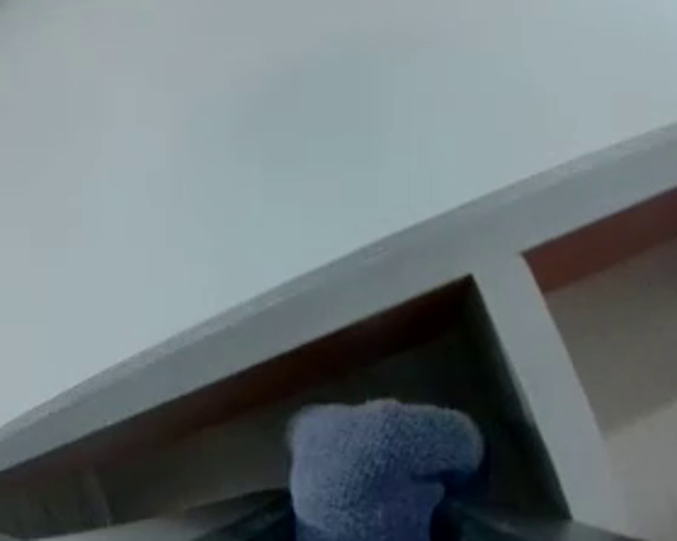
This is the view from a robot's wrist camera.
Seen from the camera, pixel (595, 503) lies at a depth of 5.4 cm.
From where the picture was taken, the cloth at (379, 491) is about 7.5 cm away.
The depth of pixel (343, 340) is 9.4 cm.
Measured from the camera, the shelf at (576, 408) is 6.1 cm away.
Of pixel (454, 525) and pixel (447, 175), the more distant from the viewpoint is pixel (447, 175).
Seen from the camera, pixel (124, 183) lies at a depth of 31.1 cm.
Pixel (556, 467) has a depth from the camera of 5.9 cm.
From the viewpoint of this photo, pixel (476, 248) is 7.4 cm away.
